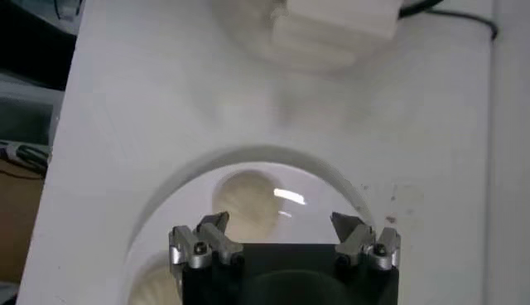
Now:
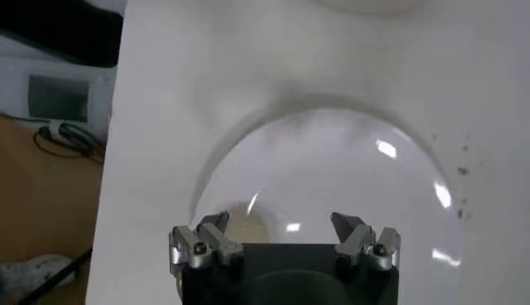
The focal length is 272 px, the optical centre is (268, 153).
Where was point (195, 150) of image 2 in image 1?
[135, 195]
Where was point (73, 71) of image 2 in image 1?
[38, 94]
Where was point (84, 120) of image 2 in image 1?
[45, 143]
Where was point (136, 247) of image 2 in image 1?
[66, 292]
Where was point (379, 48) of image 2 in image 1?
[316, 104]
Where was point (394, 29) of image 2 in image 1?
[331, 87]
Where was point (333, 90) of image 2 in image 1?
[271, 142]
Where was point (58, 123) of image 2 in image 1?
[16, 146]
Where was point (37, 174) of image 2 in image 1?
out of view
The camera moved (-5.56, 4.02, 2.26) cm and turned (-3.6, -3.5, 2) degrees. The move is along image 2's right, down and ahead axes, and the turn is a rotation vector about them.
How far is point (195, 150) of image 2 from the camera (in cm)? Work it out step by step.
Match in image 1: (135, 195)
Lens distortion: small
Corrected for the turn = (135, 195) rotated by (3.6, 3.5, -2) degrees = (157, 181)
Disparity in x = 157 - 195 = -38 px
Pixels from centre = 157 - 268 = -111 px
Depth = (focal length × move right - pixels from centre × move ahead) / disparity = (272 × (-5.56) - (-111) × 2.26) / (-38) = (-1512.32 - (-250.86)) / (-38) = -1261.46 / (-38) = 33.2 cm
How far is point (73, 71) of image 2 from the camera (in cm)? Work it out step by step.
Match in image 1: (38, 94)
Lens distortion: small
Corrected for the turn = (38, 94) rotated by (3.6, 3.5, -2) degrees = (60, 87)
Disparity in y = 87 - 71 = 16 px
Pixels from centre = 87 - 153 = -66 px
Depth = (focal length × move down - pixels from centre × move ahead) / disparity = (272 × 4.02 - (-66) × 2.26) / 16 = (1093.44 - (-149.16)) / 16 = 1242.6 / 16 = 77.7 cm
